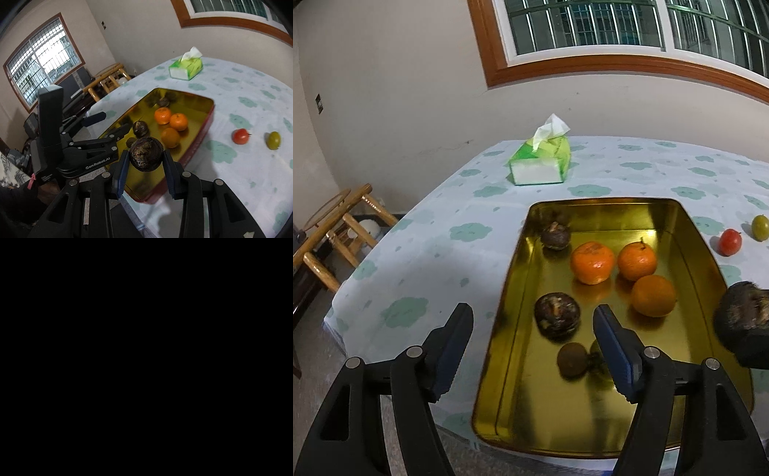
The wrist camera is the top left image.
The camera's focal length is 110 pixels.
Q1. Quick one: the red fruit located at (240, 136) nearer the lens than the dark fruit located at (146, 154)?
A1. no

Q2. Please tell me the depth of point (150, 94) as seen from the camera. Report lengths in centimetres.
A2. Point (150, 94) sits about 30.4 centimetres away.

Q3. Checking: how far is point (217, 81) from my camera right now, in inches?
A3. It's roughly 12.6 inches from the lens.

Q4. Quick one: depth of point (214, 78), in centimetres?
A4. Estimated at 33.5 centimetres.

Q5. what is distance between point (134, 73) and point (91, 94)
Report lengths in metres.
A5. 1.529 metres

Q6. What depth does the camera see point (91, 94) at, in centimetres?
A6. Close to 76.7 centimetres.

